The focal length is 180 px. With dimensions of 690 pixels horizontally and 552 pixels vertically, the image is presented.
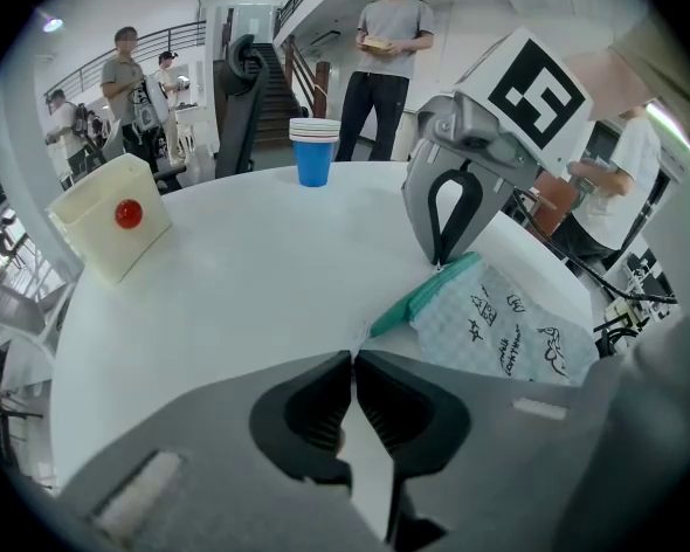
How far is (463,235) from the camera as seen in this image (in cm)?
13.8

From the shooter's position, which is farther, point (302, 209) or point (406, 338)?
point (302, 209)

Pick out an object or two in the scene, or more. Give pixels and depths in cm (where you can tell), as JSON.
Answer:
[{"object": "dark staircase", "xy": [278, 102]}, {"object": "grey shirt", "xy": [393, 21]}, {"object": "round white table", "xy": [242, 276], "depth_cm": 13.9}]

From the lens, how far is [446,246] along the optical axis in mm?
150

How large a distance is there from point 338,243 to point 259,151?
109.11 inches

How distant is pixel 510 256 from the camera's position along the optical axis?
0.677ft

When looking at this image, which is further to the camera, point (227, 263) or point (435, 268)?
point (435, 268)

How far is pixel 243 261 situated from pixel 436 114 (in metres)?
0.197

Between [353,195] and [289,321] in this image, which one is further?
[353,195]

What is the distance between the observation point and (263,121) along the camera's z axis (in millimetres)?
2048

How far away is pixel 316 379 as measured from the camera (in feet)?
0.233

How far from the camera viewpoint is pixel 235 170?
41.2 cm

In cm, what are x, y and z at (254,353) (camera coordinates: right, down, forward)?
(-5.9, 5.1, 10.3)

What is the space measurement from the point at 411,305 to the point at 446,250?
7.4 centimetres

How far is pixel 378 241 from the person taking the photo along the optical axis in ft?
0.613

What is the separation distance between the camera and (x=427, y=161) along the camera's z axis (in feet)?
0.365

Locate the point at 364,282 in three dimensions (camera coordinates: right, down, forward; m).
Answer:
(0.016, 0.006, 0.149)

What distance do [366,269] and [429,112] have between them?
0.138 m
